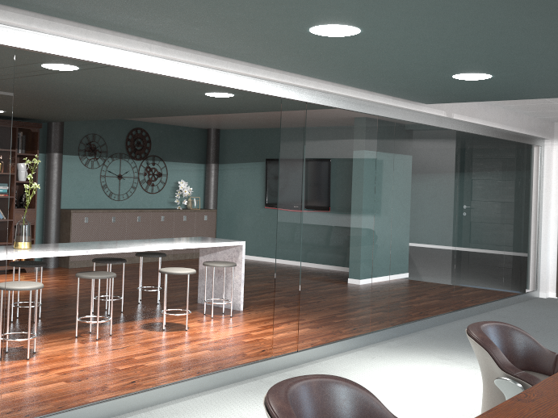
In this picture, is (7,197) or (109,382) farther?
(109,382)

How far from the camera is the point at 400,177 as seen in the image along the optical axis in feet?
20.4

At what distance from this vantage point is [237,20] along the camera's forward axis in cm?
328

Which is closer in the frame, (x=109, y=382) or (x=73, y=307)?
(x=109, y=382)

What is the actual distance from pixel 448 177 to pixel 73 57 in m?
4.35

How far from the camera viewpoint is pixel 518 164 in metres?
8.35

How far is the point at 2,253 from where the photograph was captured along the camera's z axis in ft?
10.9

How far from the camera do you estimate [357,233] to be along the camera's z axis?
225 inches

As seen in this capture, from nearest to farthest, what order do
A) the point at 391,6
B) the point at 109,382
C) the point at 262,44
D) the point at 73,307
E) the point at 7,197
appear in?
1. the point at 391,6
2. the point at 7,197
3. the point at 262,44
4. the point at 109,382
5. the point at 73,307

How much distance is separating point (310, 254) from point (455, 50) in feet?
6.48

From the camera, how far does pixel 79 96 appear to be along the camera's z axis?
6574mm

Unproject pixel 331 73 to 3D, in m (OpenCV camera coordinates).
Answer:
(0.35, -0.90, 4.75)

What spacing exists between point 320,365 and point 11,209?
565 centimetres

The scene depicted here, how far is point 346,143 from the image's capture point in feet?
18.1

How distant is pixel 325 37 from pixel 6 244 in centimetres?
185

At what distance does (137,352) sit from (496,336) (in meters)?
3.16

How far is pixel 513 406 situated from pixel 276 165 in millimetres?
9828

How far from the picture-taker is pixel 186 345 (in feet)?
18.4

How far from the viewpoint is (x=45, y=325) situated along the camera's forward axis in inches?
242

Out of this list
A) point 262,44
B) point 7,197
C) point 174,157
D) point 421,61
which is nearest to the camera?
point 7,197

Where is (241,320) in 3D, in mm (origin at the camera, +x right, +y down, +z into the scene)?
(-348, 1040, 6720)

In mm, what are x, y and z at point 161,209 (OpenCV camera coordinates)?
(-1879, 5, 11456)

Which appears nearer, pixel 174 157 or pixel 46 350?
pixel 46 350
